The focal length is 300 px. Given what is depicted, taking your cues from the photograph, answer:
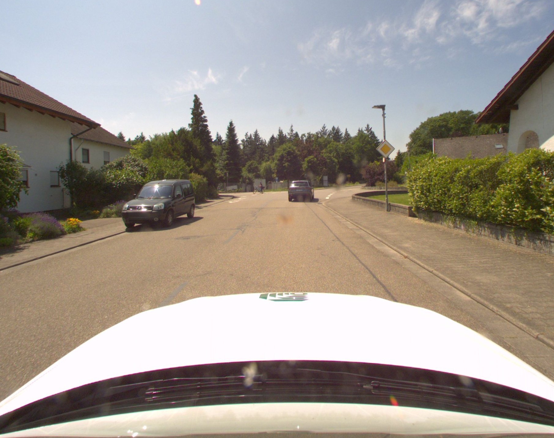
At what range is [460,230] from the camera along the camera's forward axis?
7.95 m

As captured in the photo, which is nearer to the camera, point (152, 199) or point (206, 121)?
point (152, 199)

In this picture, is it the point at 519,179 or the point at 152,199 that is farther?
the point at 152,199

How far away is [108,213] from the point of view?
48.7 feet

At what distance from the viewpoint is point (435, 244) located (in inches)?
263

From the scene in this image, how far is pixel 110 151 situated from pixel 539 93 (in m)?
32.8

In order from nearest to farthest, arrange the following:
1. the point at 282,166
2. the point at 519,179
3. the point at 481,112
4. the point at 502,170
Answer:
the point at 519,179
the point at 502,170
the point at 481,112
the point at 282,166

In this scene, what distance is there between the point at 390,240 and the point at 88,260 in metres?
6.87

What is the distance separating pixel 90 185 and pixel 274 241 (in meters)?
13.2

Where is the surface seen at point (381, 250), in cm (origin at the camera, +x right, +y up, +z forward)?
(233, -66, 670)

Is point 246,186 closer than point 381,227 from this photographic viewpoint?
No

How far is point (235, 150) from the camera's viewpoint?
184ft

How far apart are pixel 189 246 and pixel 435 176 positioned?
23.7ft

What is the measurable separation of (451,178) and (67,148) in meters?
20.0

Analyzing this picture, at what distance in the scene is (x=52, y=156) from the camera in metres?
16.4

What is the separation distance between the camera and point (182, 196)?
12462mm

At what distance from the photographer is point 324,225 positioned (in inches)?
409

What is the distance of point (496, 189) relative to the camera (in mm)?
6143

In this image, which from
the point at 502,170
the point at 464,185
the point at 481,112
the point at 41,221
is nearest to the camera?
the point at 502,170

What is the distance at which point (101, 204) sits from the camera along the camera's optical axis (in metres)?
17.1

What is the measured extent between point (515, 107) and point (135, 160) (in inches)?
826

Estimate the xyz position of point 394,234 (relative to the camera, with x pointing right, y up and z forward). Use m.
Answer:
(3.20, -0.38, 8.16)

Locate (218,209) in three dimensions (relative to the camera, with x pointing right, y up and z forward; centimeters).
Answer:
(-350, 63, 1791)
